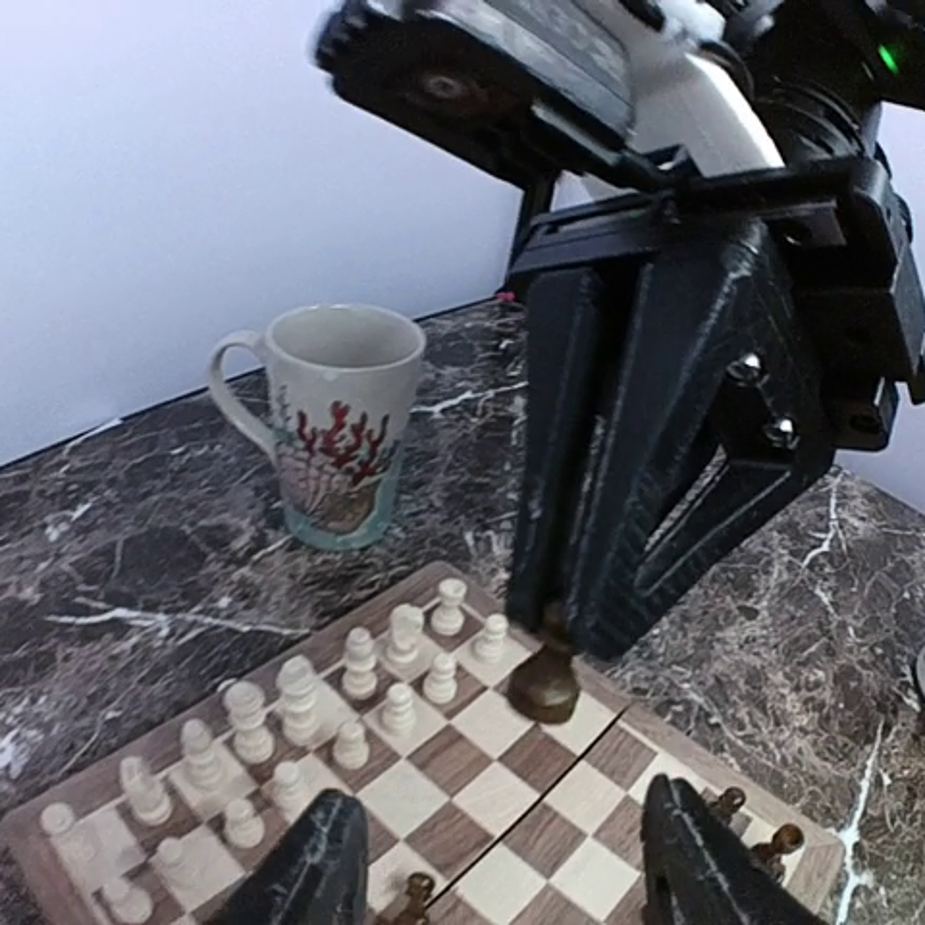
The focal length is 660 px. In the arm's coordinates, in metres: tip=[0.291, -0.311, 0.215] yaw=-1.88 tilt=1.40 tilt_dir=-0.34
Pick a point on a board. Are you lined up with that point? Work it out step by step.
Board: at (513, 808)
Spot straight below the gripper: below the image
Gap right in the image ≈ 0.038 m
Gap up in the image ≈ 0.093 m
Image right, in the arm's axes = (cos(yaw), sin(yaw)) = (cos(-1.88), sin(-1.88)) = (-0.304, -0.953)
Image up, in the arm's axes = (-sin(yaw), cos(yaw)) = (0.953, -0.304)
Move = gap right · image right + gap up · image up = 0.038 · (-0.304, -0.953) + 0.093 · (0.953, -0.304) = (0.077, -0.064) m
Target = tip + move = (0.291, -0.311) + (0.077, -0.064) = (0.368, -0.375) m
Distance to move = √(0.077² + (-0.064)²) = 0.100 m
Lined up (within 0.02 m)? 0.100 ≥ 0.02, so no
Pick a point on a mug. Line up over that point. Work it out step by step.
Mug: at (342, 476)
Spot straight below the gripper: below the image
Gap right in the image ≈ -0.069 m
Gap up in the image ≈ 0.267 m
Image right, in the arm's axes = (cos(yaw), sin(yaw)) = (cos(-1.88), sin(-1.88)) = (-0.304, -0.953)
Image up, in the arm's axes = (-sin(yaw), cos(yaw)) = (0.953, -0.304)
Move = gap right · image right + gap up · image up = -0.069 · (-0.304, -0.953) + 0.267 · (0.953, -0.304) = (0.275, -0.015) m
Target = tip + move = (0.291, -0.311) + (0.275, -0.015) = (0.566, -0.326) m
Distance to move = √(0.275² + (-0.015)²) = 0.275 m
Lined up already (within 0.02 m)? 0.275 ≥ 0.02, so no
